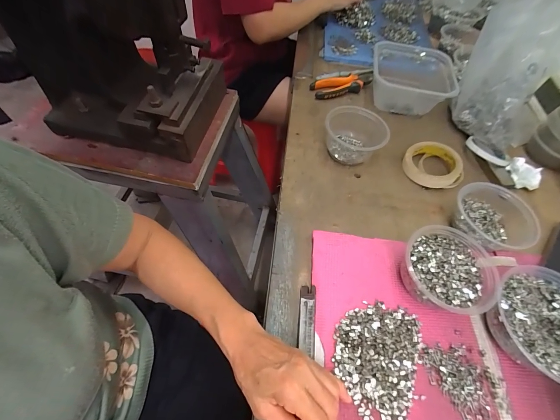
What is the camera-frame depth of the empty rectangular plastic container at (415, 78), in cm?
61.4
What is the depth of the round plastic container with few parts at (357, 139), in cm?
50.7
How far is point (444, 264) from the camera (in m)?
0.34
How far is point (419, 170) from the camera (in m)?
0.50
